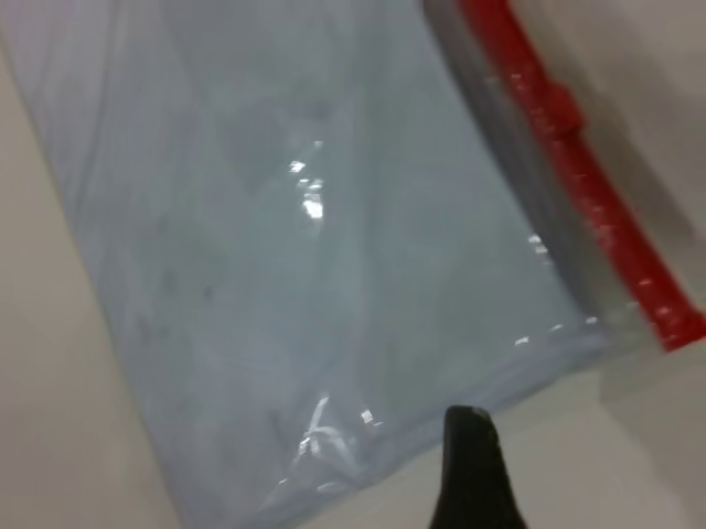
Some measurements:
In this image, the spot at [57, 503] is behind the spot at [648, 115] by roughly 0.21 metres.
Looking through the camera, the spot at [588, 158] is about 0.16 metres away.
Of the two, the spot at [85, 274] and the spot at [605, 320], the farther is the spot at [85, 274].
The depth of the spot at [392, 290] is 0.22 metres.
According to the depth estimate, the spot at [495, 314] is 0.20 metres from the camera.
